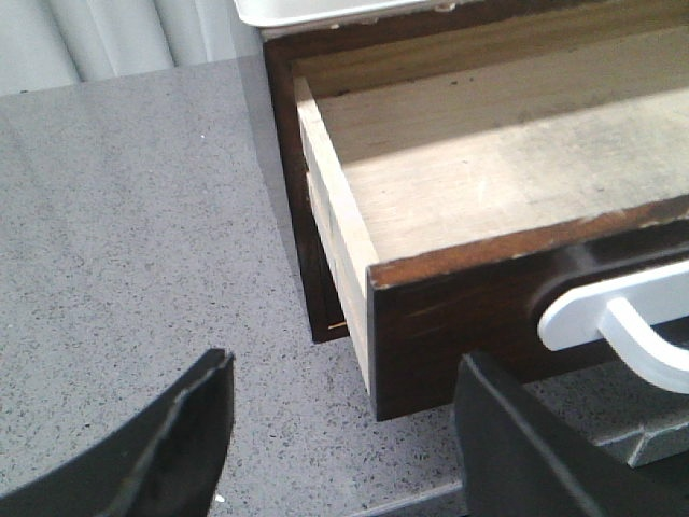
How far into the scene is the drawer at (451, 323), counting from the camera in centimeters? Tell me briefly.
Approximately 17.0 centimetres.
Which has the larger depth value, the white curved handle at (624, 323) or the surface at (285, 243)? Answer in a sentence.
The surface at (285, 243) is farther.
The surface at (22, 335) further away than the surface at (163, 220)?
No
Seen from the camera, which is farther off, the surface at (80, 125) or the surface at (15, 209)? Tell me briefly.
the surface at (80, 125)
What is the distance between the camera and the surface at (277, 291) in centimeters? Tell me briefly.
Around 41.0 centimetres.
